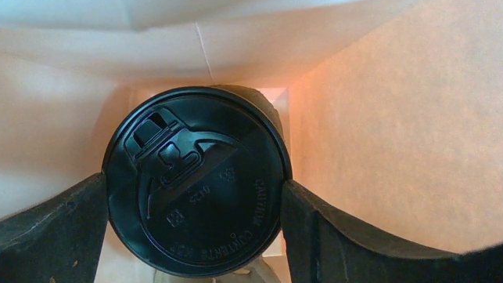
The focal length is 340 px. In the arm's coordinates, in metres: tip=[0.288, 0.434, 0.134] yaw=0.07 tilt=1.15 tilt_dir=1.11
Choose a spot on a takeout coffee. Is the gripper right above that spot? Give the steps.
Takeout coffee: pixel (196, 180)
Going straight down, the gripper lands at: (194, 183)
Offset right in the picture ≈ -0.002 m
Offset up in the picture ≈ 0.002 m
Picture right, in the arm's axes = (cos(yaw), sin(yaw)) = (cos(0.07), sin(0.07)) = (0.998, 0.070)
Picture up, in the arm's axes = (-sin(yaw), cos(yaw)) = (-0.070, 0.998)
Move = offset right · picture right + offset up · picture up = -0.002 · (0.998, 0.070) + 0.002 · (-0.070, 0.998) = (-0.002, 0.002) m
Goal = tip + move = (0.288, 0.434) + (-0.002, 0.002) = (0.286, 0.436) m
Distance to move = √((-0.002)² + 0.002²) = 0.003 m
Lined up (within 0.02 m)? 0.003 < 0.02, so yes
